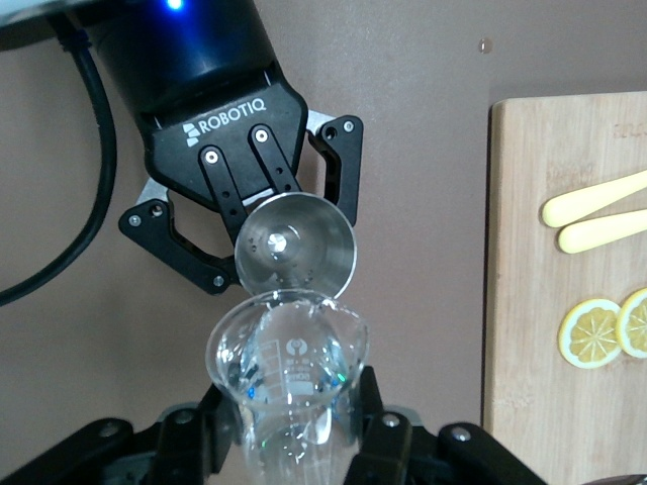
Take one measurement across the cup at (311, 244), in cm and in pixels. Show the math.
Physical size ≈ 4.8 cm
Endpoints: (237, 241), (356, 246)
Size in pixels = √((356 − 237)² + (246 − 241)²) = 119 px
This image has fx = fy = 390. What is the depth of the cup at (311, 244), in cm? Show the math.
Depth = focal length × physical size ÷ size in pixels = 390 × 4.8 ÷ 119 = 15.7 cm
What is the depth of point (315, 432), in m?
0.13
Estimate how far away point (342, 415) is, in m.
0.13
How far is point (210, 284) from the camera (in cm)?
18.5
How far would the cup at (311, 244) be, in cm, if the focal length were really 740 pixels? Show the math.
Depth = focal length × physical size ÷ size in pixels = 740 × 4.8 ÷ 119 = 29.8 cm
